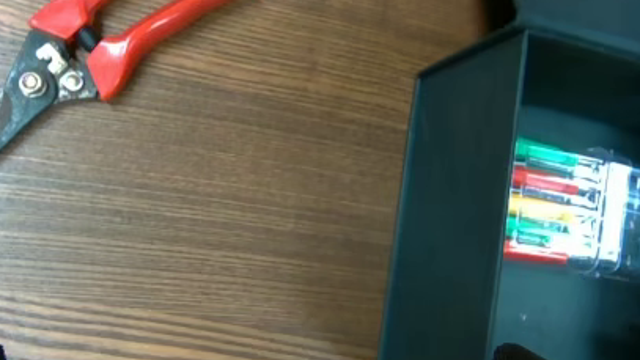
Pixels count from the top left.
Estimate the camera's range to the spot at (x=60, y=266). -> 9.0 in
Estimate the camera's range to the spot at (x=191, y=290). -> 9.8 in
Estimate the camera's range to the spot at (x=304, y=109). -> 10.8 in
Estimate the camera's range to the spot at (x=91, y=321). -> 9.1 in
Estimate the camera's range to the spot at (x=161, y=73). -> 9.8 in
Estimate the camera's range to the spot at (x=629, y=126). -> 13.1 in
